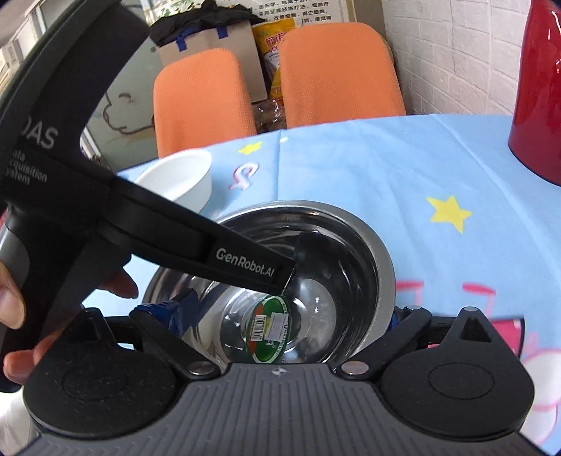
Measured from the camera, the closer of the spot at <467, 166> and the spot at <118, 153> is the spot at <467, 166>.
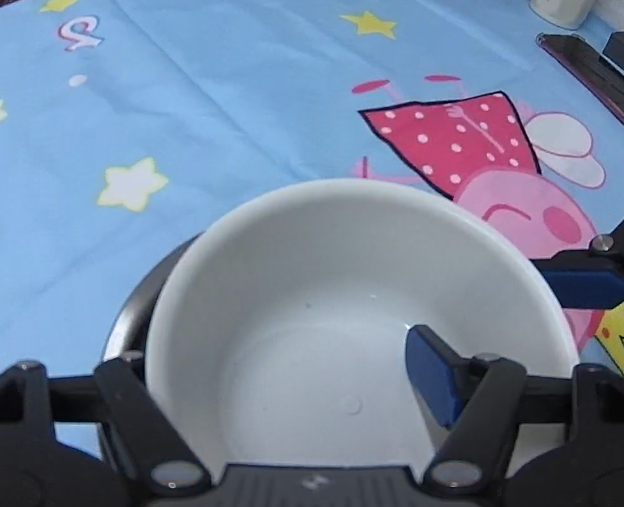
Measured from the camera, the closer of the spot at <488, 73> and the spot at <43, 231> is the spot at <43, 231>.
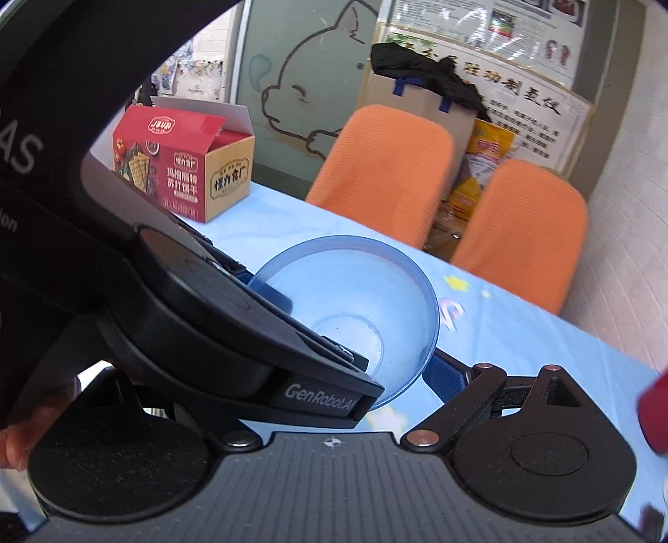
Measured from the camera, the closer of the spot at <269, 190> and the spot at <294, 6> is the spot at <269, 190>.
